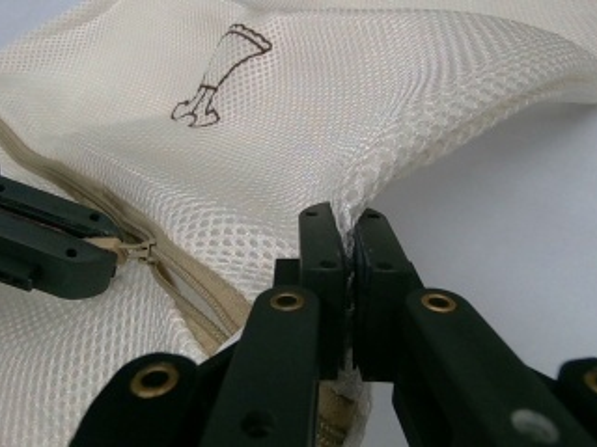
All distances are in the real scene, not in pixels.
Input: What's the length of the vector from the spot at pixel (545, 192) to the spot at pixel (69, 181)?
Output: roughly 23.2 centimetres
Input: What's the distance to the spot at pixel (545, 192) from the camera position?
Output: roughly 18.8 centimetres
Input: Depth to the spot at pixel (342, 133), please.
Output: roughly 20.4 centimetres
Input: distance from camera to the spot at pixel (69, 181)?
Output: roughly 20.4 centimetres
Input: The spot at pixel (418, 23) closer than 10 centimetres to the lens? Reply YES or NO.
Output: NO
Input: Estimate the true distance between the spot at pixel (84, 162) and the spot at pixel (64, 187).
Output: roughly 1.6 centimetres
